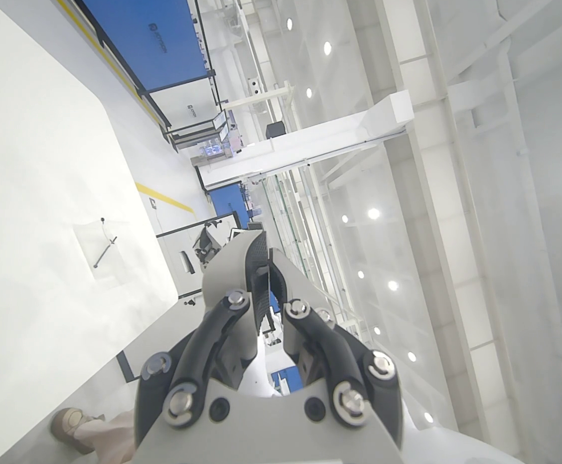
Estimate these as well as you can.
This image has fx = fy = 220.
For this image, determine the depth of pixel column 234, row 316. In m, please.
around 0.08 metres
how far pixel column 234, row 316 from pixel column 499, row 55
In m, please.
around 3.87 metres
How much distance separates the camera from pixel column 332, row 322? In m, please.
around 0.08 metres
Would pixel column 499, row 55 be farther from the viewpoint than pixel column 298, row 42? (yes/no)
no
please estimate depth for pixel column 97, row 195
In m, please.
around 0.42 metres
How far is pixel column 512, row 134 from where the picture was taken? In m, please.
around 2.60 metres
